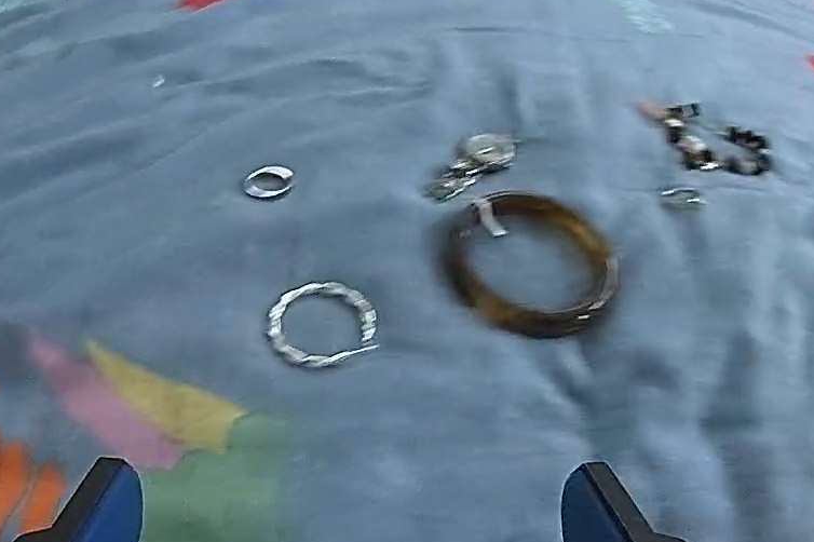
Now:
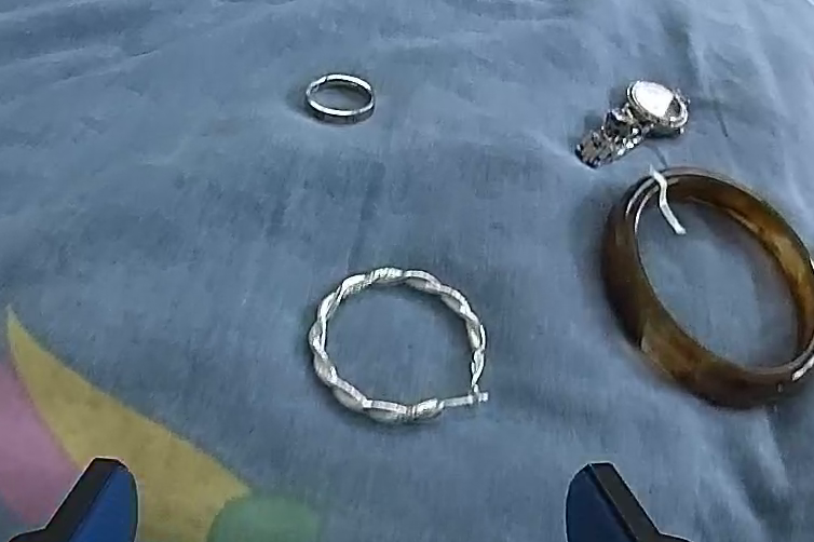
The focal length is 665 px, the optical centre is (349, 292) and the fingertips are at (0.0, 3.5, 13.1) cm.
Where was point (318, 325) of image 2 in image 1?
[272, 322]
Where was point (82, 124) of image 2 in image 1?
[106, 222]
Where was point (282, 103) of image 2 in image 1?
[232, 192]
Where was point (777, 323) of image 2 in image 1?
[580, 282]
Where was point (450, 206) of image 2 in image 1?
[345, 242]
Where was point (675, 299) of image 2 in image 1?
[496, 278]
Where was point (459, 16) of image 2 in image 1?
[344, 111]
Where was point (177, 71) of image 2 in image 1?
[161, 180]
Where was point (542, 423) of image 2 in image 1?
[409, 357]
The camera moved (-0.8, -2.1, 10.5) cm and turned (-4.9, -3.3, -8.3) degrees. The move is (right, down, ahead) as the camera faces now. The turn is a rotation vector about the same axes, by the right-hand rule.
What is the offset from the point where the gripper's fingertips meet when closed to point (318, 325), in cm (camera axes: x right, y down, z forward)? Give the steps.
Same point in image 1: (272, 322)
Lens distortion: small
Corrected for the turn = (272, 322) rotated by (4.9, 3.3, 8.3) degrees = (311, 257)
Disparity in y = 257 − 325 = -68 px
Pixels from centre = 257 − 292 = -35 px
Depth = (focal length × move down − pixels from centre × move ahead) ÷ disparity = (665 × (-2.1) − (-35) × 10.5) ÷ (-68) = (-1396.5 − (-367.5)) ÷ (-68) = -1029 ÷ (-68) = 15.1 cm
Right of the camera = (x − centre x) × depth ÷ focal length = (318 − 349) × 15.1 ÷ 665 = -0.7 cm
Down from the camera = (y − centre y) × depth ÷ focal length = (325 − 292) × 15.1 ÷ 665 = 0.7 cm
From the fingertips = (right, down, depth) − fingertips = (-0.7, 0.7, 15.1) − (0.0, 3.5, 13.1) = (-0.7, -2.8, 2.0) cm
Between the fingers? no
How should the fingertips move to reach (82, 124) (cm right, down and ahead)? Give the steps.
Same point in image 1: (106, 222)
Lens distortion: large, but it has little effect on this depth
Corrected for the turn = (106, 222) rotated by (4.9, 3.3, 8.3) degrees = (162, 134)
Disparity in x = 162 − 82 = 80 px
Pixels from centre = 162 − 349 = -187 px
Depth = (focal length × move right − pixels from centre × move ahead) ÷ disparity = (665 × (-0.8) − (-187) × 10.5) ÷ 80 = (-532 − (-1963.5)) ÷ 80 = 1431.5 ÷ 80 = 17.9 cm
Right of the camera ≈ -7.8 cm
Down from the camera ≈ -4.9 cm
From the fingertips = (right, down, depth) − fingertips = (-7.8, -4.9, 17.9) − (0.0, 3.5, 13.1) = (-7.8, -8.4, 4.8) cm
Between the fingers? no
